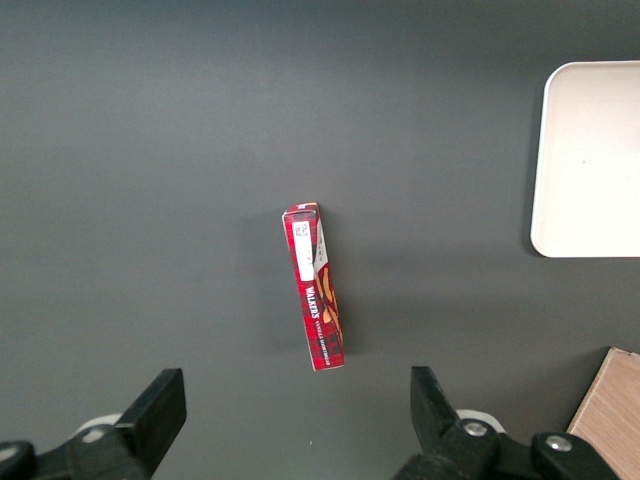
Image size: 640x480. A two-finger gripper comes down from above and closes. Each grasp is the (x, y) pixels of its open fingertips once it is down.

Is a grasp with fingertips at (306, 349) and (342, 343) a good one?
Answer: No

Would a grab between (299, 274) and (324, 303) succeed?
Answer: No

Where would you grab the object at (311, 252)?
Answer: [[293, 292], [330, 285]]

